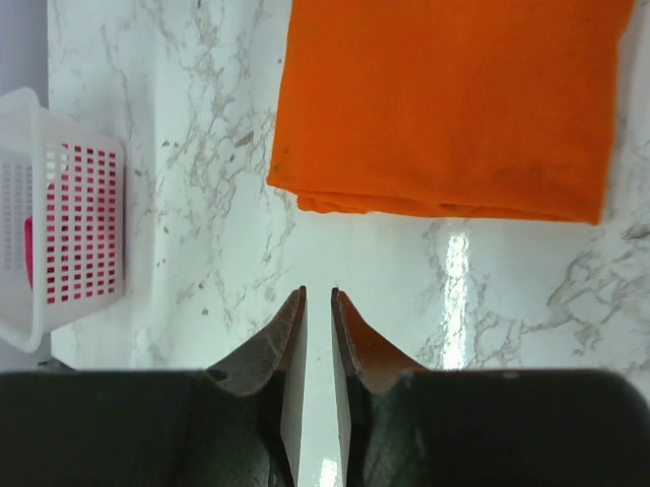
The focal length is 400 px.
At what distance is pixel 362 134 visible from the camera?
232 mm

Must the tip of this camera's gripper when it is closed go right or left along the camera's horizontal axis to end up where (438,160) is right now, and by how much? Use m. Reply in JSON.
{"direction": "right", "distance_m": 0.062}

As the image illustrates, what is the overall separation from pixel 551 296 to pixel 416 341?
0.083m

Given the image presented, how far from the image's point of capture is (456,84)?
203mm

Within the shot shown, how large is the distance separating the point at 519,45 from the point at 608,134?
59 mm

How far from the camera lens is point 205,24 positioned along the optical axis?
0.374m

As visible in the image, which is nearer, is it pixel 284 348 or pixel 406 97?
pixel 284 348

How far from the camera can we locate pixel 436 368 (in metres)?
0.243

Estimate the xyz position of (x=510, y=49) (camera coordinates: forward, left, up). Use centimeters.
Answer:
(19.1, -9.1, 9.5)

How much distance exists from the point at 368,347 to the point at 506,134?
150mm

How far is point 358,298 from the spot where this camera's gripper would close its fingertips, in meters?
0.132

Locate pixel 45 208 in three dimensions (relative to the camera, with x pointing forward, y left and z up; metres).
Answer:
(0.376, 0.266, 0.035)

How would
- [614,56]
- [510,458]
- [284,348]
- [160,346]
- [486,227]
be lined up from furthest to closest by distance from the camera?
[160,346]
[486,227]
[614,56]
[284,348]
[510,458]

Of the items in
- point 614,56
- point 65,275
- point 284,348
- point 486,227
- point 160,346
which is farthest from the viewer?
point 160,346

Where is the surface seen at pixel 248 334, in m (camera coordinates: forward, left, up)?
(0.348, 0.066, -0.079)

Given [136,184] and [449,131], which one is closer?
[449,131]

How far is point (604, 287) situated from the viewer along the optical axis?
0.622 feet

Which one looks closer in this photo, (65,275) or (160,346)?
(65,275)

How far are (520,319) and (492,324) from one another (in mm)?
15

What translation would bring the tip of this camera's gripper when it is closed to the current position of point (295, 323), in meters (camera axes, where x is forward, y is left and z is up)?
(-0.039, 0.006, -0.001)

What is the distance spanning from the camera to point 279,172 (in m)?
0.267

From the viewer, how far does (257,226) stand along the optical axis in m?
0.337

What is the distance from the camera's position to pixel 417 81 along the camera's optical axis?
214 mm

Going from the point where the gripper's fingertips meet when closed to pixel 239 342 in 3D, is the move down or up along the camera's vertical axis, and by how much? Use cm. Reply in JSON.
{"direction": "down", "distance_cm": 6.7}

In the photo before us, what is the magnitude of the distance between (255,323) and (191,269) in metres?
0.102

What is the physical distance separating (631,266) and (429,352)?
11.5 centimetres

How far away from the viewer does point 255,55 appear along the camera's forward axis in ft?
1.093
